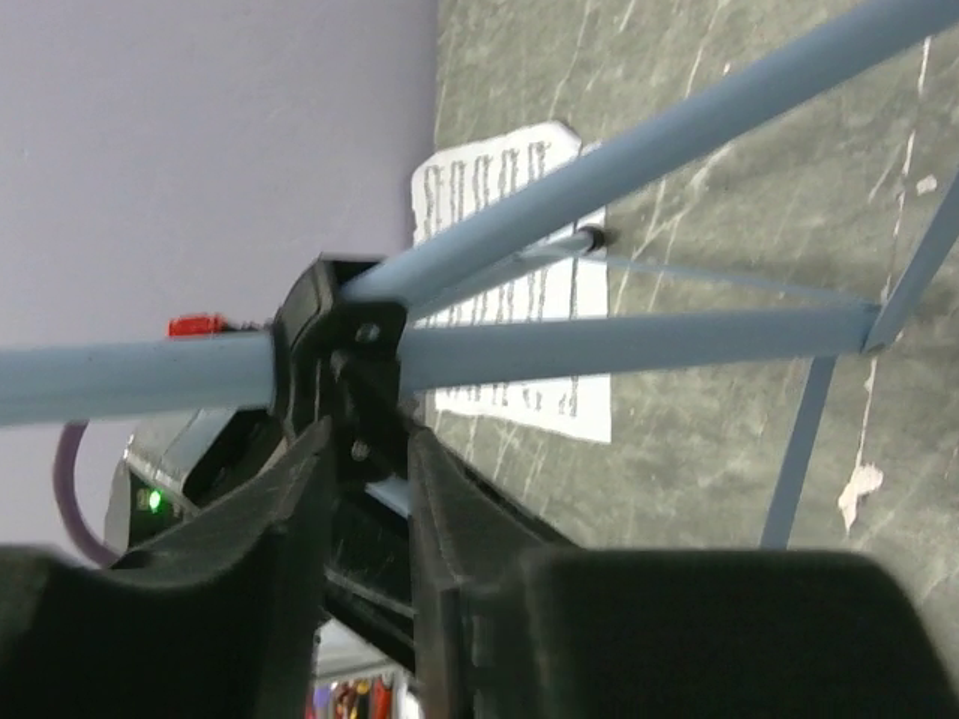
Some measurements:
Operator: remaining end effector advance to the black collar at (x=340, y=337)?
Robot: Approximately 0.013 metres.
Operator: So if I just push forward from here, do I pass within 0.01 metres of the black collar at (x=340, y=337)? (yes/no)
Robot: No
